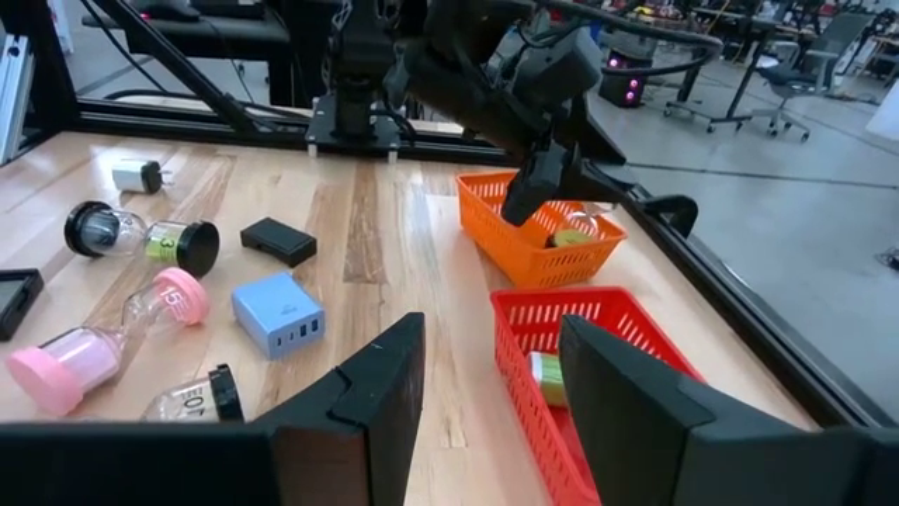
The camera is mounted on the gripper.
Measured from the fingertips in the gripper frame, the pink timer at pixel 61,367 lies 22.5 centimetres left, 9.0 centimetres down and 11.4 centimetres forward.
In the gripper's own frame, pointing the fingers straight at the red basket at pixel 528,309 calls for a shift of 4.7 centimetres right and 10.1 centimetres down.
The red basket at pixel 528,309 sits 23.2 centimetres from the gripper's fingertips.
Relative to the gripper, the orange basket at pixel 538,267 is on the right.
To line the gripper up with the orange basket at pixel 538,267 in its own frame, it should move 6.7 centimetres right and 9.7 centimetres down.
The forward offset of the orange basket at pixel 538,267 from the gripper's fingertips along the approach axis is 27.5 centimetres.
